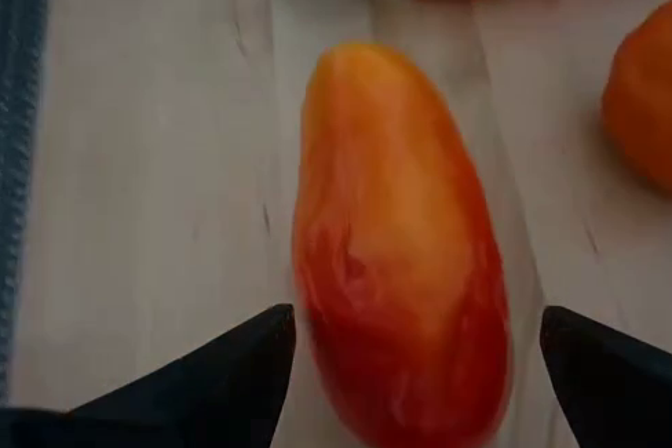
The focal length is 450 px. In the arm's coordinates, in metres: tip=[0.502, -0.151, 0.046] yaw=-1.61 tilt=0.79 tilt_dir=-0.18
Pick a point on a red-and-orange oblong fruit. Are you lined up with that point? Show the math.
Red-and-orange oblong fruit: at (397, 276)
Spot straight below the gripper: (427, 330)
Gap right in the image ≈ -0.009 m
Gap up in the image ≈ 0.009 m
Image right, in the arm's axes = (cos(yaw), sin(yaw)) = (cos(-1.61), sin(-1.61)) = (-0.039, -0.999)
Image up, in the arm's axes = (-sin(yaw), cos(yaw)) = (0.999, -0.039)
Move = gap right × image right + gap up × image up = -0.009 × (-0.039, -0.999) + 0.009 × (0.999, -0.039) = (0.009, 0.009) m
Goal = tip + move = (0.502, -0.151) + (0.009, 0.009) = (0.511, -0.142) m
Distance to move = √(0.009² + 0.009²) = 0.013 m
Lined up (within 0.02 m)? 0.013 < 0.02, so yes
